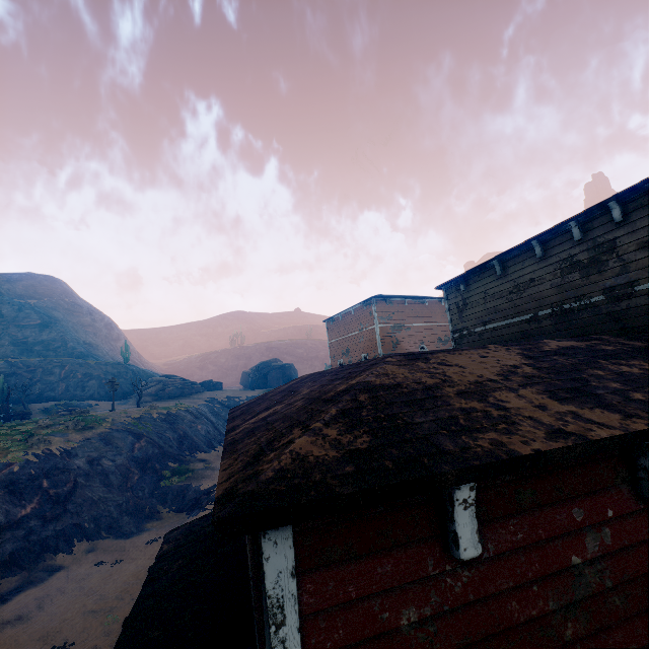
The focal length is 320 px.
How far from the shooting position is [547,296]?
361 inches

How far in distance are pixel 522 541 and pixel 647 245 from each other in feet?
26.0

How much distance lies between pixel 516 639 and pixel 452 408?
1486 mm

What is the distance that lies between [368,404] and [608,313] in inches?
319

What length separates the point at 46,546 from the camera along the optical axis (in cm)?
1727

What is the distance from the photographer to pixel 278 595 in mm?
1757

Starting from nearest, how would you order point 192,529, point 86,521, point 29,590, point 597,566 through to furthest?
point 597,566 → point 192,529 → point 29,590 → point 86,521

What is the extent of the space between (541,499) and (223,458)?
2.55 m

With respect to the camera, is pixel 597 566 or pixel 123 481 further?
pixel 123 481

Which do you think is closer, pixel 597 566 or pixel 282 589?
pixel 282 589

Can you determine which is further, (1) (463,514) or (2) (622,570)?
(2) (622,570)

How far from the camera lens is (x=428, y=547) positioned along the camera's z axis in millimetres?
2061

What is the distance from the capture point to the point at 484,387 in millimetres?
3217

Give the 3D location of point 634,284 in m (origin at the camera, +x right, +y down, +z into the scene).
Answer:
(6.88, -0.89, 7.21)

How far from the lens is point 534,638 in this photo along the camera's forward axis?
2.12 meters

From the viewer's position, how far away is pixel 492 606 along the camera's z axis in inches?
82.4

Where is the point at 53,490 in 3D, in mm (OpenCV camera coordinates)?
(-16144, 9867, 19312)

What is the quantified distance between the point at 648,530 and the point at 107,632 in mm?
16119

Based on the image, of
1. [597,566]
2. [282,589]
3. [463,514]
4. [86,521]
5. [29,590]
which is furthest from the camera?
[86,521]

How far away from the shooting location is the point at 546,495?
236 centimetres

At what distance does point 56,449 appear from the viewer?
856 inches

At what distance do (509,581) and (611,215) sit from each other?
8770mm

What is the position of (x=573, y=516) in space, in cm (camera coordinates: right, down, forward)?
(183, 141, 239)
